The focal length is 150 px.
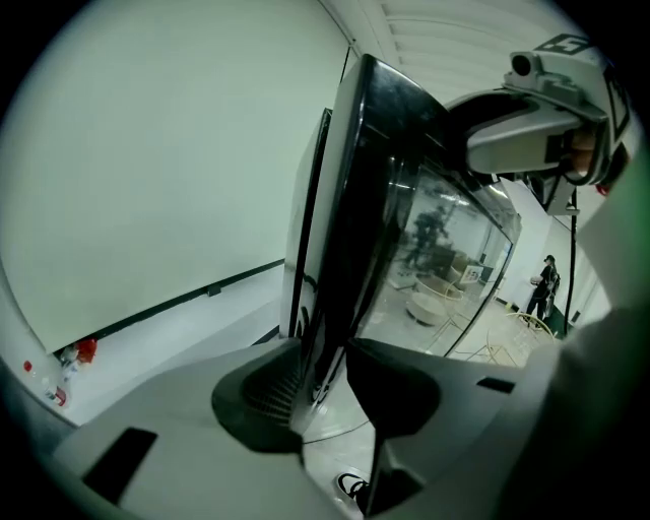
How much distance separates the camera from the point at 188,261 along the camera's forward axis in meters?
0.548

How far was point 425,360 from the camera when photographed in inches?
2.15

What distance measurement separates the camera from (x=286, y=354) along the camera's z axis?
7.4 cm

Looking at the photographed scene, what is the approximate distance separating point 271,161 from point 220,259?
582 mm

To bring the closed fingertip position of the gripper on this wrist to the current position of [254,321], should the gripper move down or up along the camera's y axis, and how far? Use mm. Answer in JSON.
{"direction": "down", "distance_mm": 276}

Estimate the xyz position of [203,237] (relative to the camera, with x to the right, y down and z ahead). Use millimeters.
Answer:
(-530, -111, 577)

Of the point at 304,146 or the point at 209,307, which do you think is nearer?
the point at 209,307

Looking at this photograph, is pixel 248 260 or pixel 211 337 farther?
pixel 248 260

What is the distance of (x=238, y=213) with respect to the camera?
2.240ft

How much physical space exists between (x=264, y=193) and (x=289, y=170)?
240 mm

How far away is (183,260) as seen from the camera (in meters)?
0.526

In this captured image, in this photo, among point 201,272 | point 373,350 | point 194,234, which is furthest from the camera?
point 201,272

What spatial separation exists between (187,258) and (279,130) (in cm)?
79.8

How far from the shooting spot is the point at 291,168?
862 millimetres

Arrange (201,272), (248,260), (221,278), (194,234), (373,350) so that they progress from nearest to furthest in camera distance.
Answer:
(373,350) → (194,234) → (201,272) → (221,278) → (248,260)

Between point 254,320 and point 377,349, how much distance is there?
858mm

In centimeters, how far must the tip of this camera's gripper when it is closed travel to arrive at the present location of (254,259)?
88.3

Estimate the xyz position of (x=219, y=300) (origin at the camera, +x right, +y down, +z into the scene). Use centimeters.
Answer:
(-57.7, 21.3, 75.2)

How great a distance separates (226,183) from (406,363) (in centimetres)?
80.3

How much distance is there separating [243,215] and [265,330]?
2.210ft

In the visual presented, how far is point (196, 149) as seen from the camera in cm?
40.7

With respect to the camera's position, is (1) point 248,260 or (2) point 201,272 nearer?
(2) point 201,272

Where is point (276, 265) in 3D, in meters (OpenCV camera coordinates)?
(-0.356, 0.027, 1.148)

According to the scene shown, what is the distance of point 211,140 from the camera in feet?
1.429

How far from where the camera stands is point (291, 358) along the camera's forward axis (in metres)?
0.079

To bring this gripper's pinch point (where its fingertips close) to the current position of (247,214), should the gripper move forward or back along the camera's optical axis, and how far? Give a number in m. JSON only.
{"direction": "forward", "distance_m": 0.621}

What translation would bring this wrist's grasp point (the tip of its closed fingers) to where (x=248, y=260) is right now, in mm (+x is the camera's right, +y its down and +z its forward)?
(-444, -63, 733)
